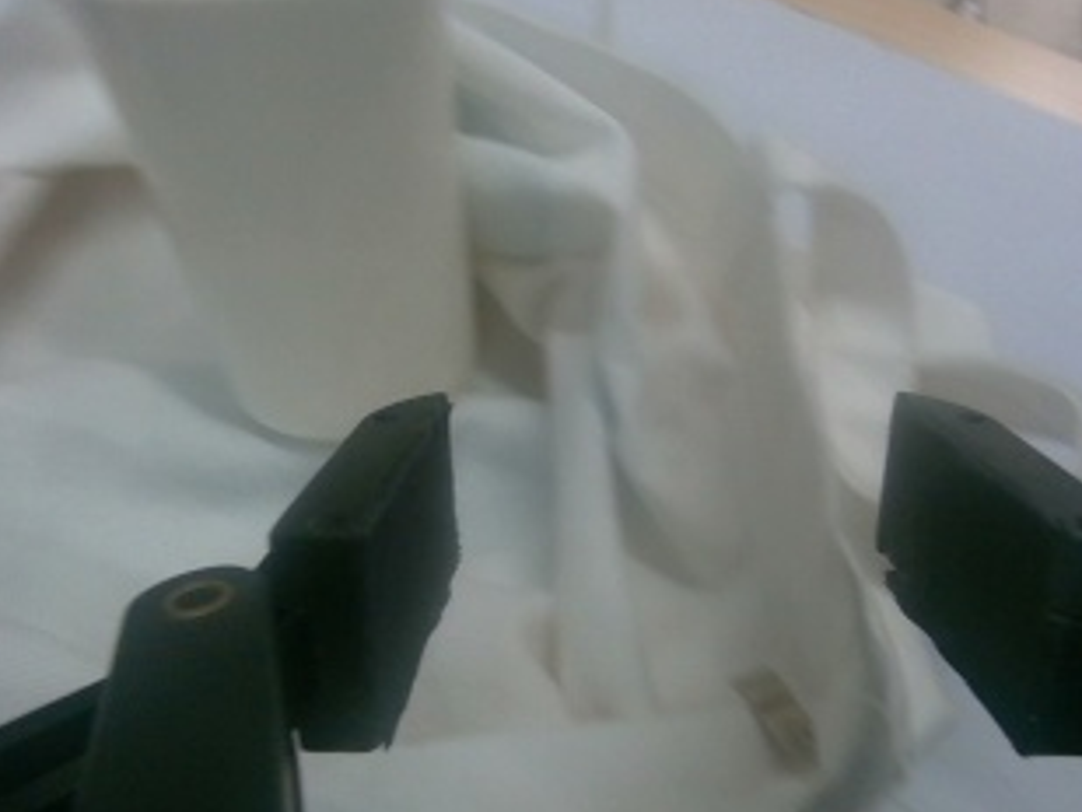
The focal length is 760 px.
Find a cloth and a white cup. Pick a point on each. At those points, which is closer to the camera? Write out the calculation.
Cloth: pixel (712, 316), depth ≈ 18.5 cm
White cup: pixel (278, 82), depth ≈ 13.4 cm
Depths: 13.4 < 18.5
Closer to the camera: white cup
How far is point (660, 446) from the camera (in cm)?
17.3
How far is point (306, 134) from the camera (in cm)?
14.2
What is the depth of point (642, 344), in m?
0.173
